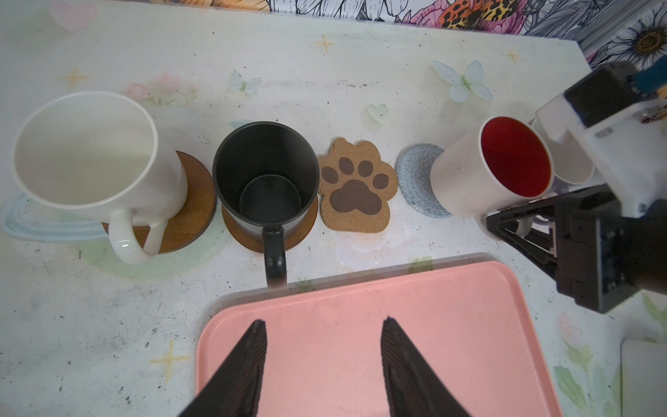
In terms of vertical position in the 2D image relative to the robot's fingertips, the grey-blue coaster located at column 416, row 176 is further up.
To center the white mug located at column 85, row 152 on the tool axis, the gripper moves 0.190 metres to the left and 0.037 metres up.
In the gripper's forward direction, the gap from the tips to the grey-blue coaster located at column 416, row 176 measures 0.242 metres.
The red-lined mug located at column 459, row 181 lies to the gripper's right.
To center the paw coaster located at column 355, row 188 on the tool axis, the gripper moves 0.037 metres to the right and 0.033 metres down.
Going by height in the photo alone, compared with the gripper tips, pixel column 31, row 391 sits lower.
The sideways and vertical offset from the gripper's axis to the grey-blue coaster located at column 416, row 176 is 0.124 metres to the right and 0.029 metres down.
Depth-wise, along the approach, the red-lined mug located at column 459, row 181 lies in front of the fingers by 0.163 metres.
